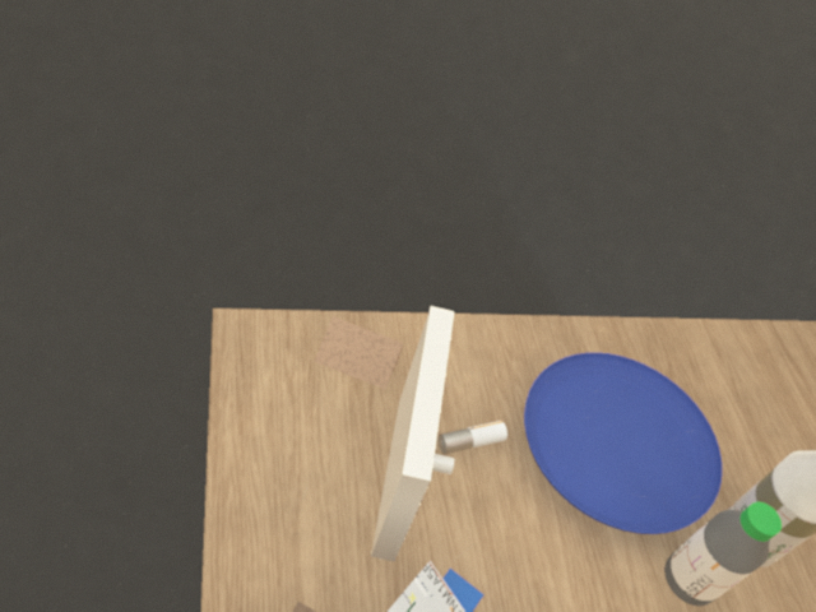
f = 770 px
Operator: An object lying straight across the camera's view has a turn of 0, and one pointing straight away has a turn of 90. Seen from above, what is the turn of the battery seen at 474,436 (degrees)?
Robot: Approx. 20°.
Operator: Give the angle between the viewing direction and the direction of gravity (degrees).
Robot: Approx. 42°.
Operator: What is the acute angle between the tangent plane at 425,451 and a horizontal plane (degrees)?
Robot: Approx. 0°.
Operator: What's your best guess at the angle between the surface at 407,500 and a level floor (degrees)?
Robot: Approx. 90°.
